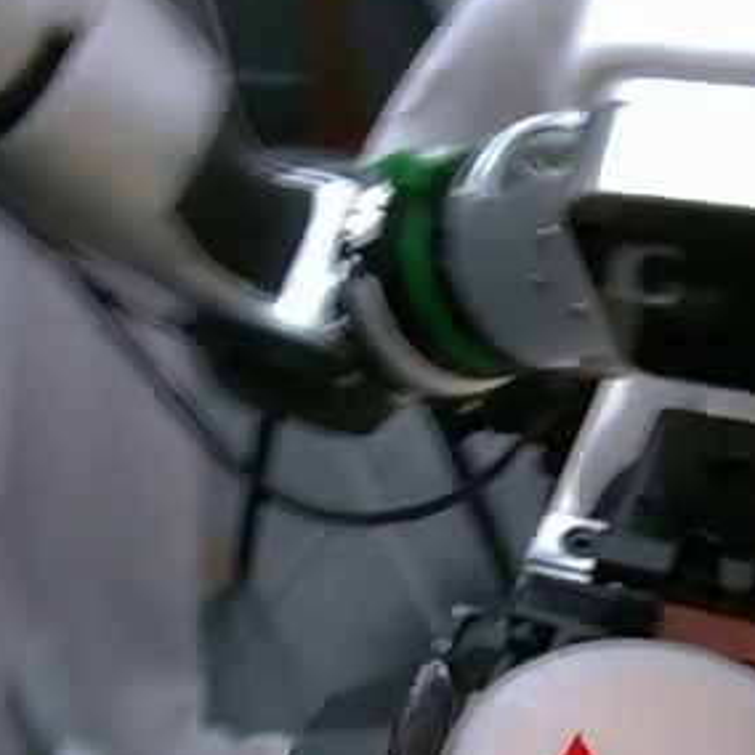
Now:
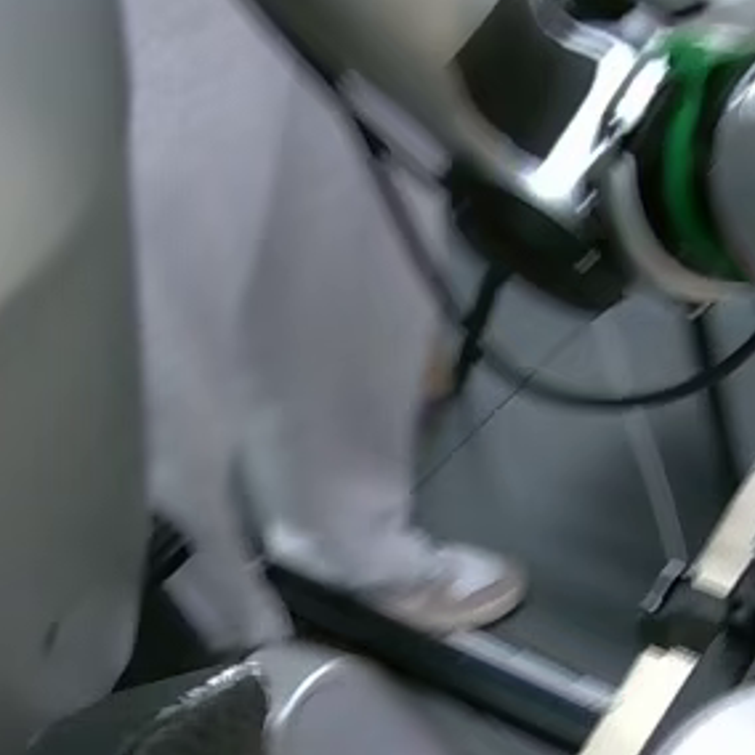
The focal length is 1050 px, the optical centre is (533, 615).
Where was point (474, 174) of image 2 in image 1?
[216, 316]
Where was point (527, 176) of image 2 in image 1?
[270, 309]
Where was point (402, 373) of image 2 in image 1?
[177, 564]
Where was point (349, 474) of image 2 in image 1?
[135, 675]
